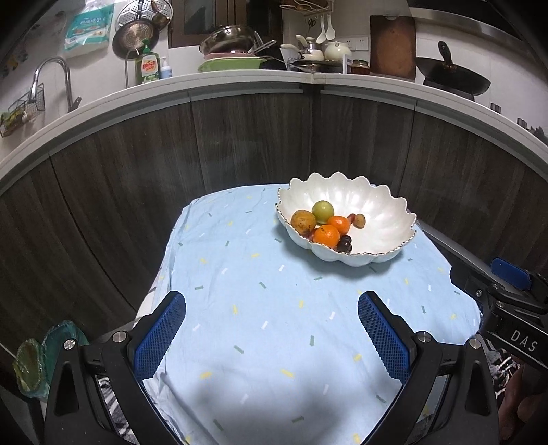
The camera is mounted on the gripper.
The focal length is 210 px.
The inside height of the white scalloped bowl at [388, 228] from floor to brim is 5.8 centimeters.
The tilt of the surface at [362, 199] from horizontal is 48 deg.
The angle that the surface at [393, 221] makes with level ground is 50 deg.
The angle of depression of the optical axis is 36 deg.
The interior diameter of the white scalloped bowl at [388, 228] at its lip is 26.9 centimeters.
